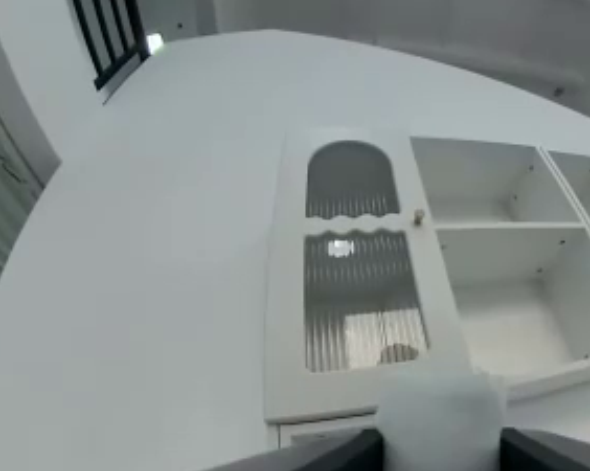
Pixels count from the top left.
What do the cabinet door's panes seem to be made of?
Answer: Ribbed clear glass or plastic
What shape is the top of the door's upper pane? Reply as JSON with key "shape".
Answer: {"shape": "arched"}
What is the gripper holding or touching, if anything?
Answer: A pale, blurry shape sits between the dark fingers, but it's unclear whether it is a held object.
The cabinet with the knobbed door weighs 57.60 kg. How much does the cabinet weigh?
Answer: 57.60 kg
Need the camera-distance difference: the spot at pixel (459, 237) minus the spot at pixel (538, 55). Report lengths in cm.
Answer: -269.5
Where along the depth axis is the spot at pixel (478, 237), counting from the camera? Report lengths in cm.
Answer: 56.0
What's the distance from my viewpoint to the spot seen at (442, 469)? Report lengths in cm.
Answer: 7.9
